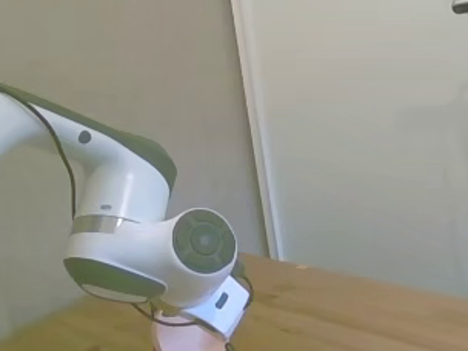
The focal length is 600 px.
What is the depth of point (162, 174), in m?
0.68
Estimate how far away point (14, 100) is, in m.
0.55
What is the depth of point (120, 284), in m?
0.62
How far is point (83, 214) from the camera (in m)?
0.64
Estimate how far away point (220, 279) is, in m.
0.64
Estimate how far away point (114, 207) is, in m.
0.64
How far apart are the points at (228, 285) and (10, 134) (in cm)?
33.0
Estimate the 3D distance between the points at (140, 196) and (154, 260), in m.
0.08
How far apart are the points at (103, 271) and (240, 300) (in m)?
0.20
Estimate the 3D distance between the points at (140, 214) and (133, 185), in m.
0.03
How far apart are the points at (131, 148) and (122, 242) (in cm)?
10.8
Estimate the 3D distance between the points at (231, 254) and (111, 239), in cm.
12.3
